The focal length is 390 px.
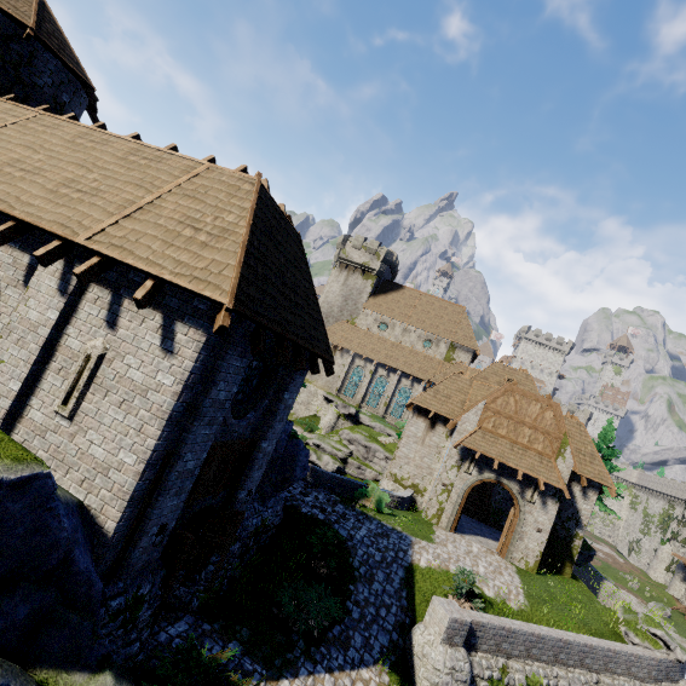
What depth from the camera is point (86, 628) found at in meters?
5.51

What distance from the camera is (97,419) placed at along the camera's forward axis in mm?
7286

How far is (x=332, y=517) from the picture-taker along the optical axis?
16974 mm

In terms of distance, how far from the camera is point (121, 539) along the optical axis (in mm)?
7088

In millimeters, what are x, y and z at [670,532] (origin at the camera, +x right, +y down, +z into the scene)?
(54126, 31265, 62436)

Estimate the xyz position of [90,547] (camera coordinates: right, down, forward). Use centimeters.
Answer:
(-414, 336, 658)

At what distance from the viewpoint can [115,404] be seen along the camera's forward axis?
7258 mm

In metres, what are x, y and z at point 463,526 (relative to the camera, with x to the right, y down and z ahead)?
(7.65, 11.53, 24.25)

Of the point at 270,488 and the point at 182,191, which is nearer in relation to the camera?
the point at 182,191

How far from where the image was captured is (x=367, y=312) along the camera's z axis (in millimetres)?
50323

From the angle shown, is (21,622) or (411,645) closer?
(21,622)

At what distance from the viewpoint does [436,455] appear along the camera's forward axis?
25587 mm

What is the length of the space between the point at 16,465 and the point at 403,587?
47.1ft

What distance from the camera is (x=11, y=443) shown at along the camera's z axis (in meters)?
4.95

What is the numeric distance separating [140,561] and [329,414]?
1302 inches

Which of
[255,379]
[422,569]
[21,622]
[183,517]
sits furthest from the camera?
[422,569]

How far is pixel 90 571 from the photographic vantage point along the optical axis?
6.09m

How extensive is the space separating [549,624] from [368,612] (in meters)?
8.79

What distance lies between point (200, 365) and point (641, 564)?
90.5 m

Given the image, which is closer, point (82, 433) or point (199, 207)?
point (82, 433)

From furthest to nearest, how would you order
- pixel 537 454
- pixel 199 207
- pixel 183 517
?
1. pixel 537 454
2. pixel 183 517
3. pixel 199 207

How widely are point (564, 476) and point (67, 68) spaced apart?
94.7 feet

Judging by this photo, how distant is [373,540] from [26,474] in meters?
14.7
